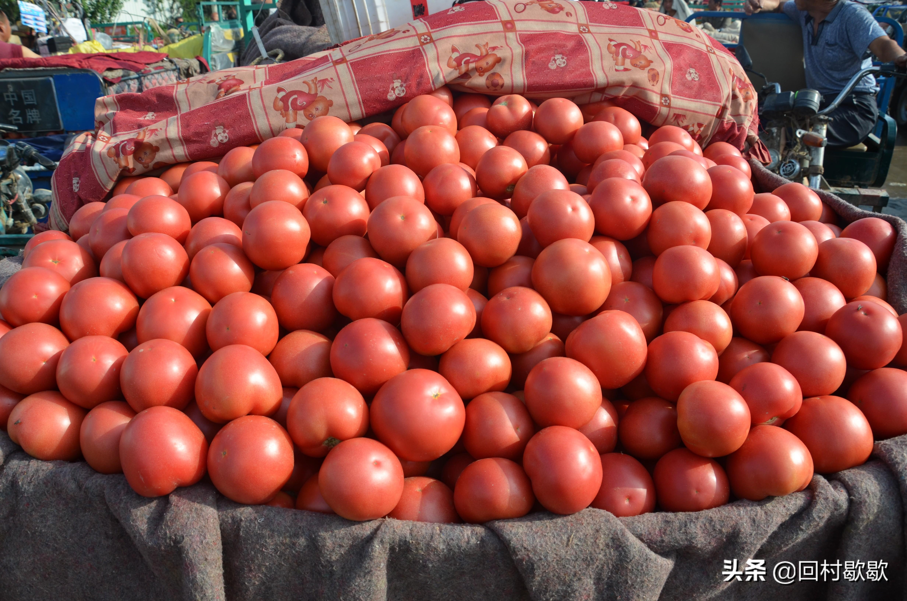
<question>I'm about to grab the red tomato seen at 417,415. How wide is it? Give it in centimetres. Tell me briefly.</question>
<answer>About 8.3cm.</answer>
